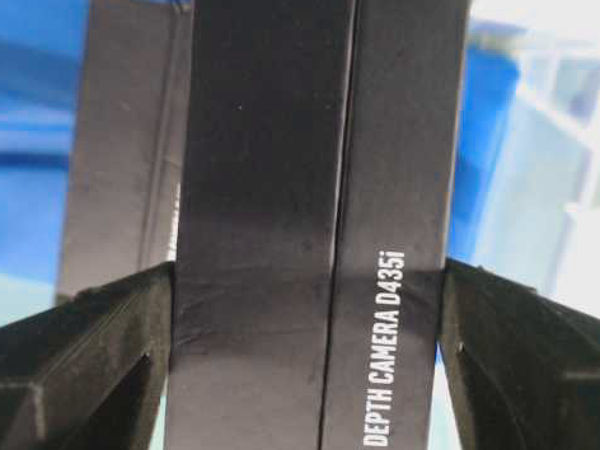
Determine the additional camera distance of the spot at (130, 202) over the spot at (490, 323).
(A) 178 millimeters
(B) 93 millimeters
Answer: A
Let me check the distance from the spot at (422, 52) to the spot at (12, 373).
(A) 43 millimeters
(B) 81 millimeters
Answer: B
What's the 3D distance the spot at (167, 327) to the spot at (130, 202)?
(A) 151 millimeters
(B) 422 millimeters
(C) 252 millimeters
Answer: A
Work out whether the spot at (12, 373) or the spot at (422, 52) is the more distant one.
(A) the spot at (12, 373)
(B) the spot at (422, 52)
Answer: B
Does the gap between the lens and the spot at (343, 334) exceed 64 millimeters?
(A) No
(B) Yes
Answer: B
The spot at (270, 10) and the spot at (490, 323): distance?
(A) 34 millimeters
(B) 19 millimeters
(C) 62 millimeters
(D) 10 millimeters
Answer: C
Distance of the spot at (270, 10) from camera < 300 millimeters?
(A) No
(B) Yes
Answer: B
